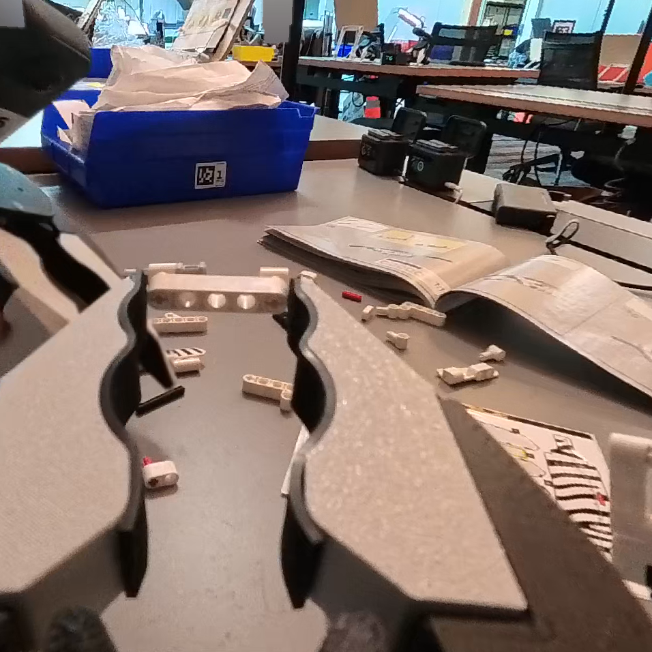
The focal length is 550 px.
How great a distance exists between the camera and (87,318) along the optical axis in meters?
0.105

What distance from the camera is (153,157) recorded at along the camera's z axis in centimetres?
57.3

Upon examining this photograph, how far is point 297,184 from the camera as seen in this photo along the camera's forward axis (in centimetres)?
76.3

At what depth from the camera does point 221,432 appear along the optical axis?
273 mm

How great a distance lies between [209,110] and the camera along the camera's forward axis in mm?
587

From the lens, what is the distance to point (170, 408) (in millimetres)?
283
